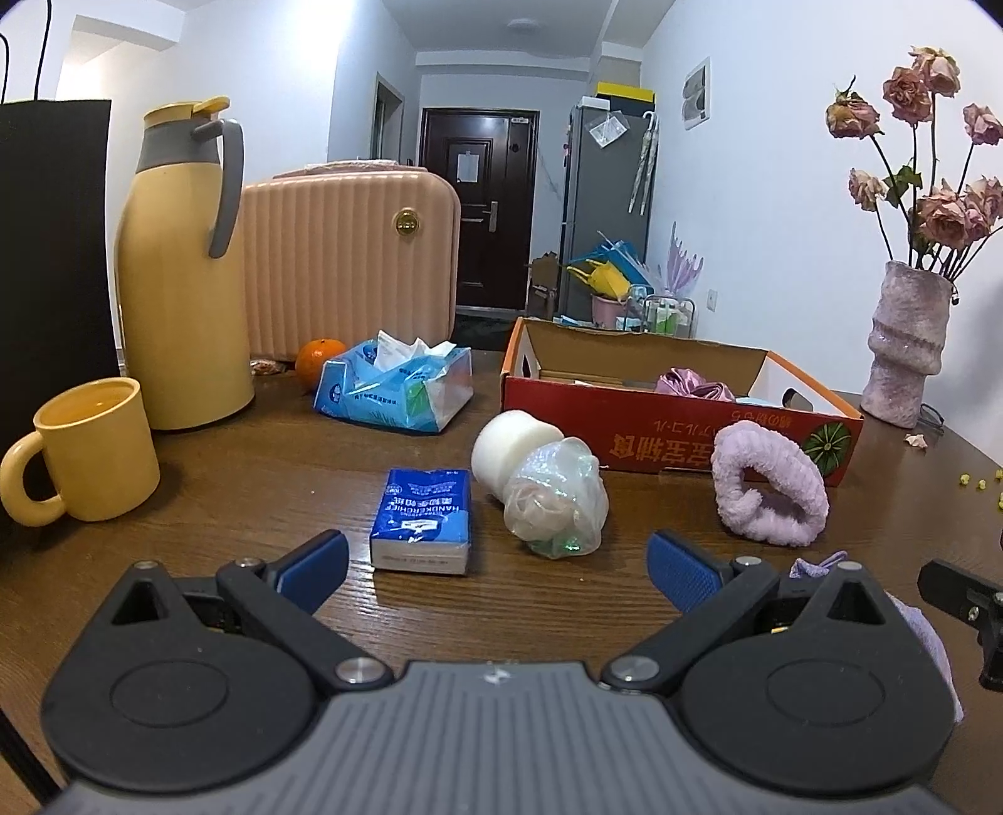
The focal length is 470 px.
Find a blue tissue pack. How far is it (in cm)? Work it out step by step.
Pixel: (423, 519)
Endpoints: (374, 520), (468, 522)
Apparent span = sqrt((468 - 374)**2 + (522 - 520)**2) = 94 px
Physical span ~ 5.2 cm
Distance from the camera = focal length * physical span / apparent span = 470 * 5.2 / 94 = 26.0 cm
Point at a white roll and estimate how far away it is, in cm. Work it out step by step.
Pixel: (513, 434)
Endpoints: (476, 479), (536, 419)
Apparent span = sqrt((536 - 476)**2 + (479 - 419)**2) = 85 px
Physical span ~ 5.4 cm
Distance from the camera = focal length * physical span / apparent span = 470 * 5.4 / 85 = 29.9 cm
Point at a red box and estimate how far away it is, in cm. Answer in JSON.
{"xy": [625, 417], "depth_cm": 34.5}
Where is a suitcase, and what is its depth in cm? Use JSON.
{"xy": [350, 250], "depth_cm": 48.1}
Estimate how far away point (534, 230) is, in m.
4.423
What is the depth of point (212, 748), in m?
0.037
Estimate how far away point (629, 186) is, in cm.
269.7
